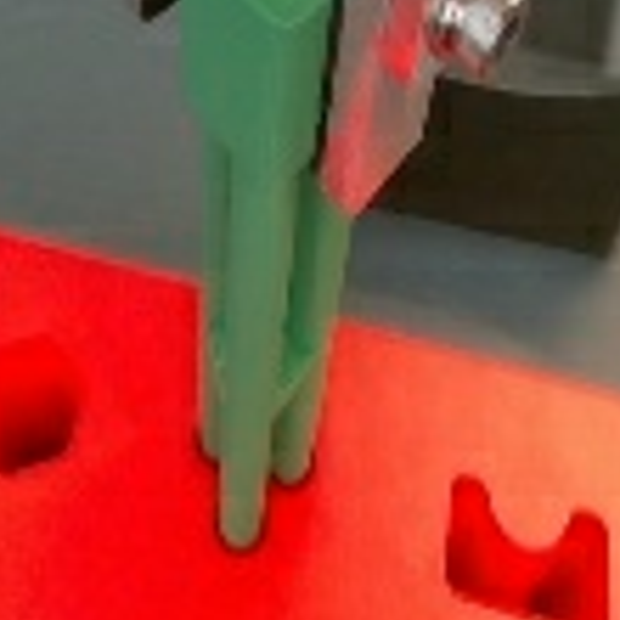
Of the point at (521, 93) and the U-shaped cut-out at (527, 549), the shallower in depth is the U-shaped cut-out at (527, 549).
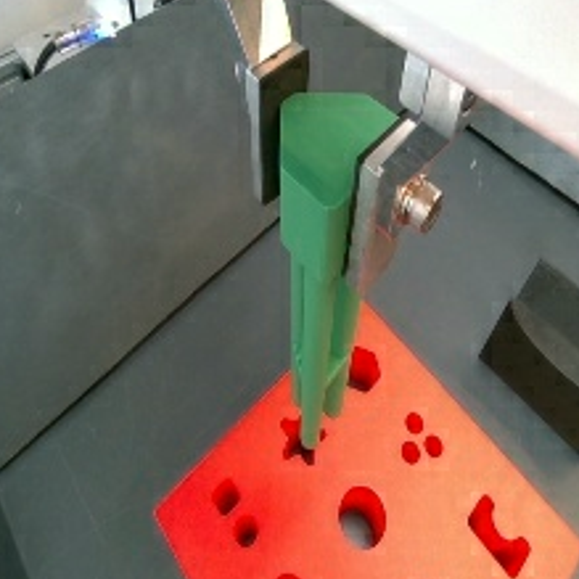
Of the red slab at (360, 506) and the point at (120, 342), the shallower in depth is the red slab at (360, 506).
